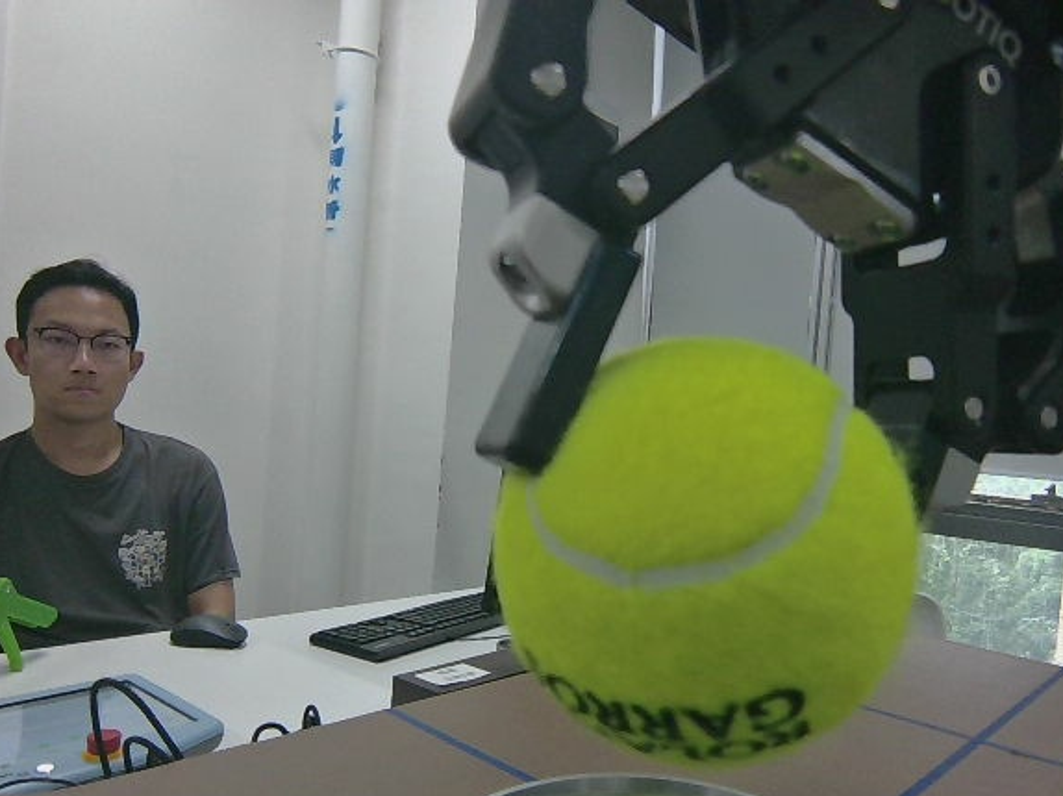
Depth reading at the tennis ball near [706, 563] (centimeters)? A rough figure will do. Don't use digits.
Answer:
twelve centimetres
Can you tell whether the tennis ball near [706, 563] is broader than 8.6 centimetres?
Answer:
nope
